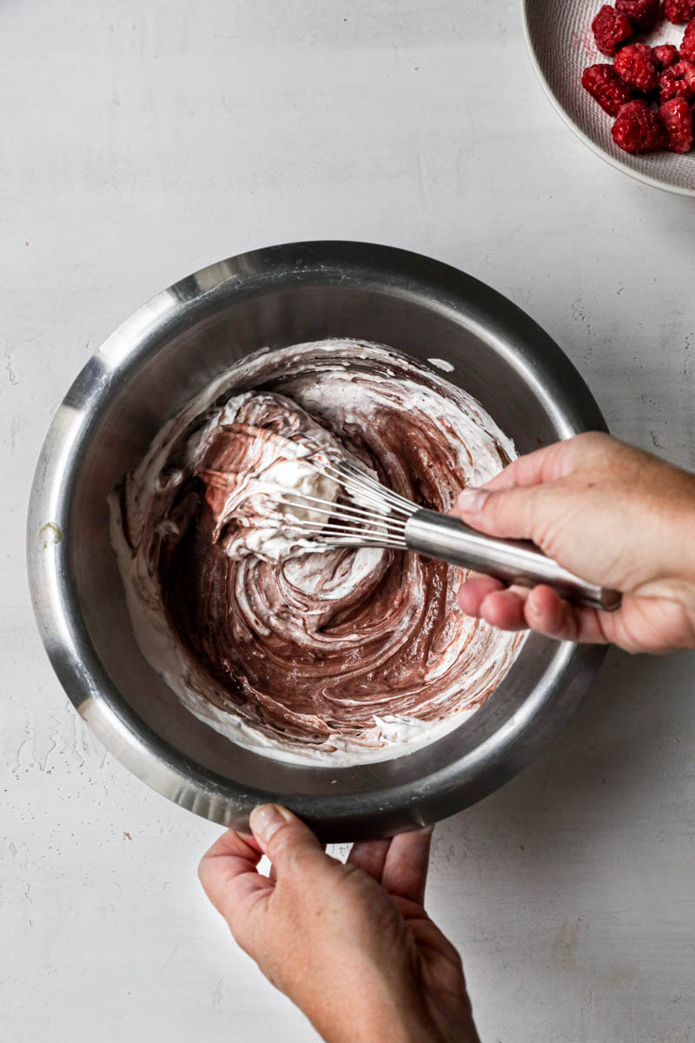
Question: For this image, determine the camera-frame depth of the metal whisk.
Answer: Seen from the camera, the metal whisk lies at a depth of 56.9 cm.

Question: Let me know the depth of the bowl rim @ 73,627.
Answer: The bowl rim @ 73,627 appears at a camera distance of 58.1 cm.

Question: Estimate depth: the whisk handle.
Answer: The distance from the camera to the whisk handle is 54.5 cm.

